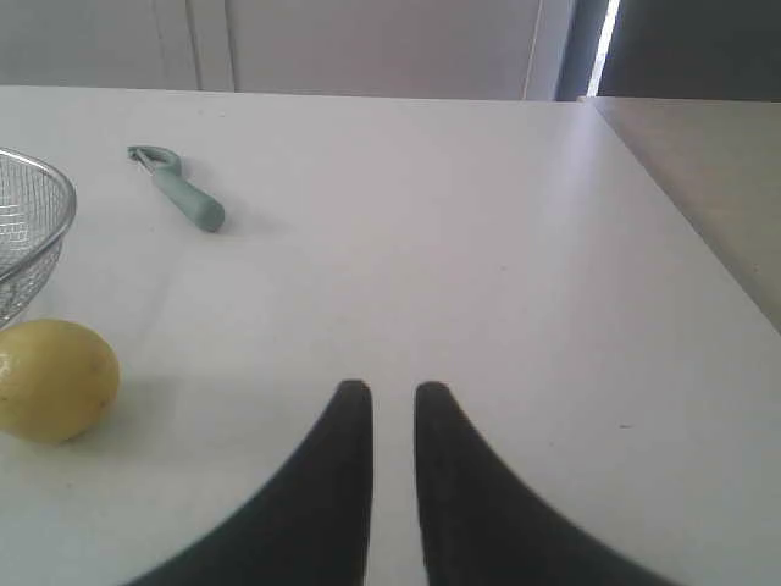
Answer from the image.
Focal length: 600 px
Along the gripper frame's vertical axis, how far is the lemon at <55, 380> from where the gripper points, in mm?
down: 75 millimeters

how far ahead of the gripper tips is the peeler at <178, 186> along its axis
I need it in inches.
14.7 inches

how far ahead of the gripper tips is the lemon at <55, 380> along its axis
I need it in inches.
5.8 inches

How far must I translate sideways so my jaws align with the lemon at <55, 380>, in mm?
left: 153 millimeters

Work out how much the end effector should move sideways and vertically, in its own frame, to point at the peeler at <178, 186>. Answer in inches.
left: 6.4 inches / down: 1.4 inches

